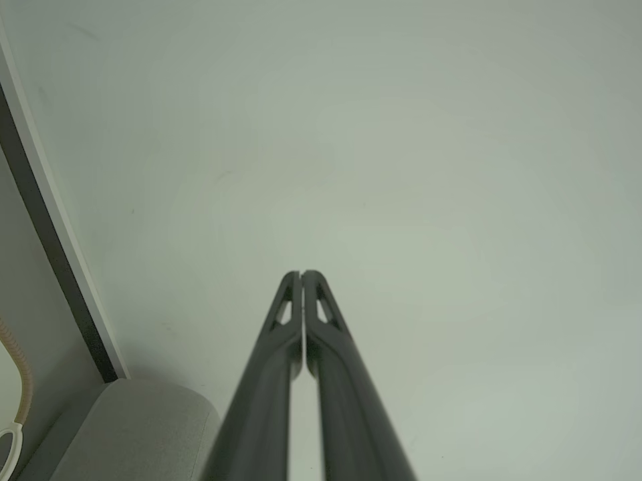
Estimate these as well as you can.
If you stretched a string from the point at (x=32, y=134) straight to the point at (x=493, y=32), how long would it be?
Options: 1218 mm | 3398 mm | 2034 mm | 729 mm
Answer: 729 mm
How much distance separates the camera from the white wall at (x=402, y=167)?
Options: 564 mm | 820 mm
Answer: 564 mm
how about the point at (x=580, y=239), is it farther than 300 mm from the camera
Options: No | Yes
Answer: Yes
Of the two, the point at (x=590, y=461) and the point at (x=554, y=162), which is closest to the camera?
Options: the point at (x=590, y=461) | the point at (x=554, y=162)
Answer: the point at (x=554, y=162)
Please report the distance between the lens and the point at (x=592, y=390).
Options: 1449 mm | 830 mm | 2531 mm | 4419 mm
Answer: 830 mm
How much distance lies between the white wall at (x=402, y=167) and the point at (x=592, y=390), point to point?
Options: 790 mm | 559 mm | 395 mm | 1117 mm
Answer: 790 mm
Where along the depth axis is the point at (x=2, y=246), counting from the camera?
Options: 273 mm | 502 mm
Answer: 502 mm
